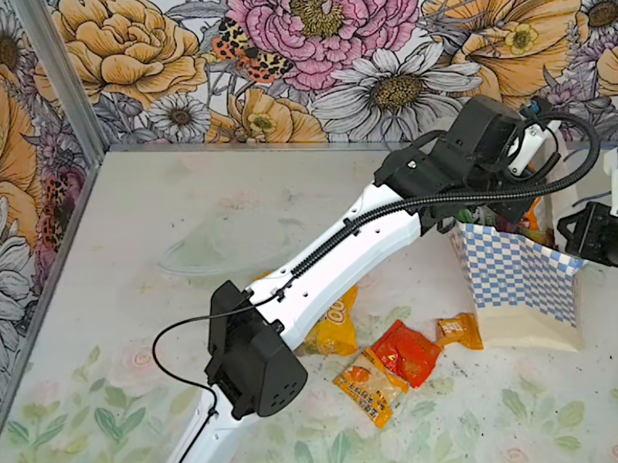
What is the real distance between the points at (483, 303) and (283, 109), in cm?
57.5
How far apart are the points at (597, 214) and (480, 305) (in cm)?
27.3
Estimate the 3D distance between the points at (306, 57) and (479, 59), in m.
0.326
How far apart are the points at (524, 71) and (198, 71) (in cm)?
62.4
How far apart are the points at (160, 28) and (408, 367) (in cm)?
72.4
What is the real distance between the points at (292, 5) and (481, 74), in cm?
38.7
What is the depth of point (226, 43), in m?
1.074
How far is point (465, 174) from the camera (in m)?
0.625
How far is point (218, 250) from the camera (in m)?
1.060
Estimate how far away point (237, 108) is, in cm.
119.6
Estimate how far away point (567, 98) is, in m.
1.192
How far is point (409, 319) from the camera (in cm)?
98.0
